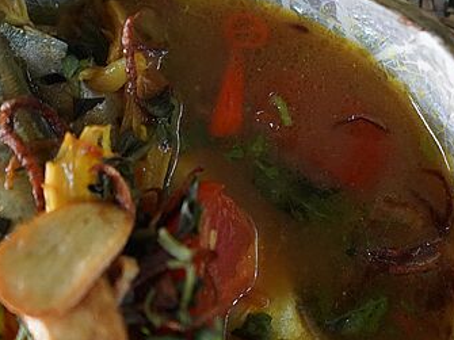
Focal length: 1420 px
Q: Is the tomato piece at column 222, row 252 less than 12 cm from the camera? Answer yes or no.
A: No.
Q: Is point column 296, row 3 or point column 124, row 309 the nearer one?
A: Point column 124, row 309.
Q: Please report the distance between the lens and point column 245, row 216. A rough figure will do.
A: 26 cm.
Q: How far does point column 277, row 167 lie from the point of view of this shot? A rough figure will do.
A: 26 cm.
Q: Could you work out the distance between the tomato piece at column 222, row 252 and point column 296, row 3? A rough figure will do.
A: 5 cm.
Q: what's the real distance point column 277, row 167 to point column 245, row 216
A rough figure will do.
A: 1 cm.
